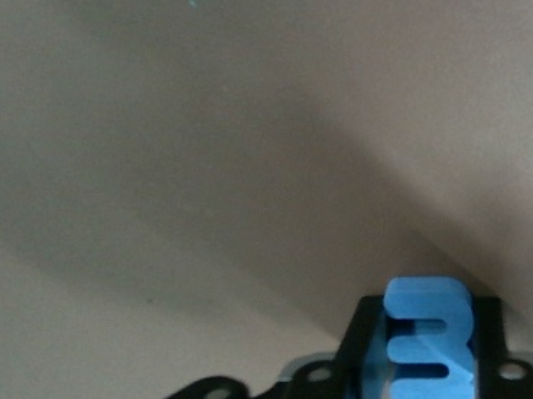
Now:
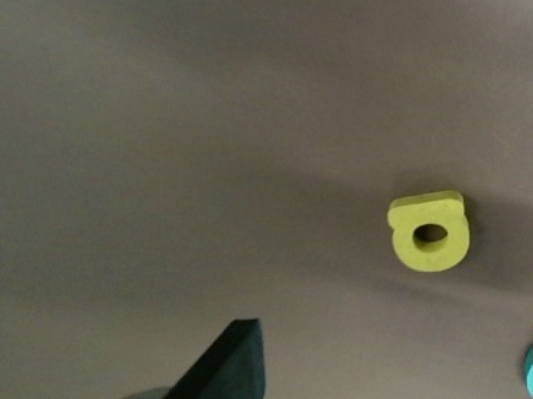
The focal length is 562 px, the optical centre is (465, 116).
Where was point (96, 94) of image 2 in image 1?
[180, 359]
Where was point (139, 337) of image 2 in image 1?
out of view
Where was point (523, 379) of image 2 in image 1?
out of view
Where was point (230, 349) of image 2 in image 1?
on the gripper
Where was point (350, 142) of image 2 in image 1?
out of view
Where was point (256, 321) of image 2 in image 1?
on the gripper
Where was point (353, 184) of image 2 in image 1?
out of view
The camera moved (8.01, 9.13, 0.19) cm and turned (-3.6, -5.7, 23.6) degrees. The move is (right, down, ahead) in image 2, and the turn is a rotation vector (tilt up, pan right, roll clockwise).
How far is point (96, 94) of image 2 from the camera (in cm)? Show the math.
Same point in image 1: (180, 359)
Lens distortion: small
With the camera's turn undone = (180, 359) rotated by (3.6, 5.7, -23.6) degrees = (357, 388)
Shift in y = 388 - 94 = 294 px
Pixels from centre = 388 - 116 = 272 px
Depth = (focal length * move down - pixels from centre * move ahead) / shift = (562 * 9.13 - 272 * 0.19) / 294 = (5131.06 - 51.68) / 294 = 5079.38 / 294 = 17.3 cm
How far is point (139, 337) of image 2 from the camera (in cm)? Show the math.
Same point in image 1: out of view, so can't triangulate
Estimated depth ≈ 19.8 cm
